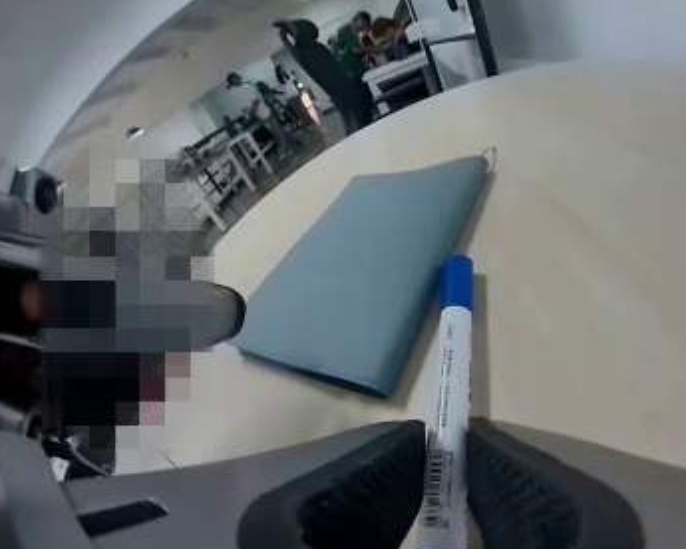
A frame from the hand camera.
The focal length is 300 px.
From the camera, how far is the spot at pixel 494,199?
0.204 m.

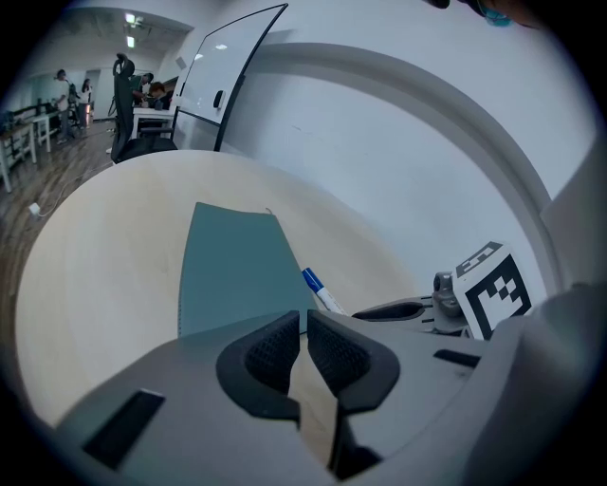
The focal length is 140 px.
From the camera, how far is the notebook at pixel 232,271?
0.170 m.

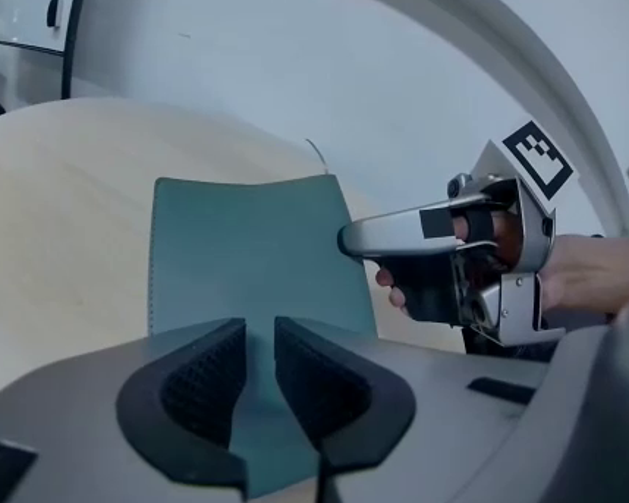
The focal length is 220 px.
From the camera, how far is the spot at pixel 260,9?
0.484 m.

